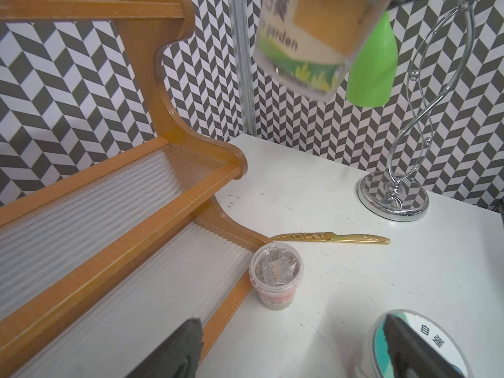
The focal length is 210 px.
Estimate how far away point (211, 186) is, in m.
0.225
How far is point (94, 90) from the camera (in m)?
0.376
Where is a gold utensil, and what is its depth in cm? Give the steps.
Location: (303, 237)
Opposite edges: (275, 235), (389, 239)
Apparent size = √((389 − 275)² + (239 − 235)²) = 114 px
Actual size ≈ 20.7 cm
Depth = focal length × actual size / apparent size = 210 × 20.7 / 114 = 38.1 cm
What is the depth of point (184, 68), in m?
0.489
